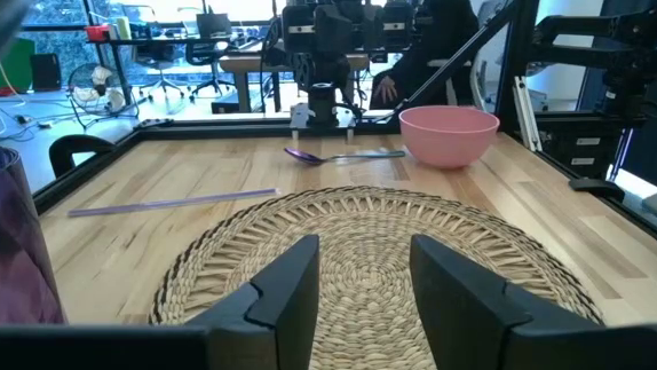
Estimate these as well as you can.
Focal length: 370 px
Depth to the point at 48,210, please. roughly 50.1 cm
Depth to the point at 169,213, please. roughly 48.2 cm
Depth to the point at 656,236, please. roughly 39.9 cm
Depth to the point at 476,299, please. roughly 6.7 cm
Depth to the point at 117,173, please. roughly 60.7 cm
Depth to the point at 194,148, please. roughly 70.9 cm
